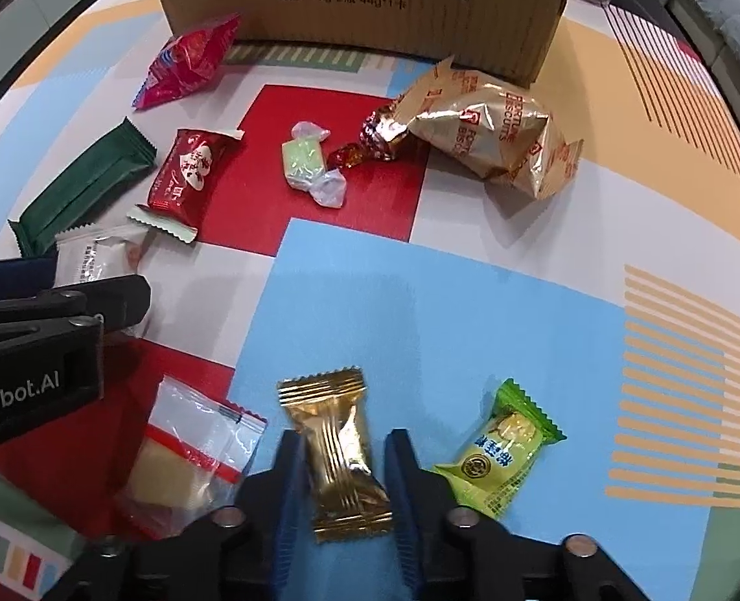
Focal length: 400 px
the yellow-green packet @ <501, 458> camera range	0.115 metres.
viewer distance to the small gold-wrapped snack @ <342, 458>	0.114 metres.
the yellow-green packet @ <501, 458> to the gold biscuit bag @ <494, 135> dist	0.116 metres.
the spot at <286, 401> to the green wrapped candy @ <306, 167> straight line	0.095 metres.
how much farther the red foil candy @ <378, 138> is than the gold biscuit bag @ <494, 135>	0.021 metres.
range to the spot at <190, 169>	0.151 metres.
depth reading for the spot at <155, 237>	0.159 metres.
